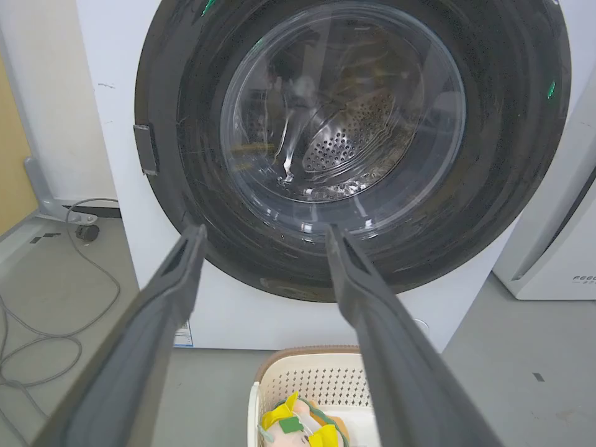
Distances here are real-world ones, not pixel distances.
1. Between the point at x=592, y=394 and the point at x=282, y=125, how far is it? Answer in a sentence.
The distance is about 84.2 cm.
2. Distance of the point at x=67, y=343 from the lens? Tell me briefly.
62.3 cm from the camera.
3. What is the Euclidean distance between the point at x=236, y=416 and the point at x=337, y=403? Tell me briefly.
Straight line: 18.4 cm.
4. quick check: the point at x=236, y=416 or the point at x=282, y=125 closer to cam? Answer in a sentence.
It looks like the point at x=282, y=125 is nearer.
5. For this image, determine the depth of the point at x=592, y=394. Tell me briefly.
Somewhere near 65.3 cm.
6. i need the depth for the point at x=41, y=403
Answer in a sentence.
The camera is 51.7 cm from the point at x=41, y=403.
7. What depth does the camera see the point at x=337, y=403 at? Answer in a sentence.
The camera is 56.6 cm from the point at x=337, y=403.
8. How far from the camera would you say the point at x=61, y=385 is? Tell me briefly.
Close to 54.5 cm.
